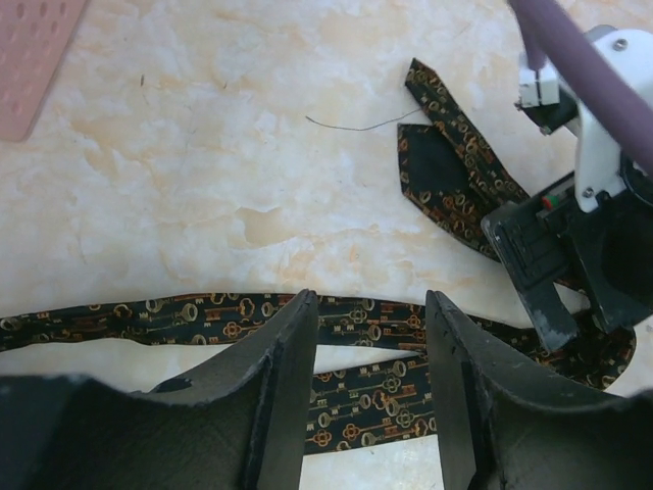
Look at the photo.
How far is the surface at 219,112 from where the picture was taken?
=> 32.6 cm or so.
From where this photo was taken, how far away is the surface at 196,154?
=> About 31.6 cm.
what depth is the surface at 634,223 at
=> 19.9 cm from the camera.
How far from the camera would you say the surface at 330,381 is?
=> 29.4 cm, roughly.
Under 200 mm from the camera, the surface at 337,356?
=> no
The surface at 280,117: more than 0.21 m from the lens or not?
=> yes
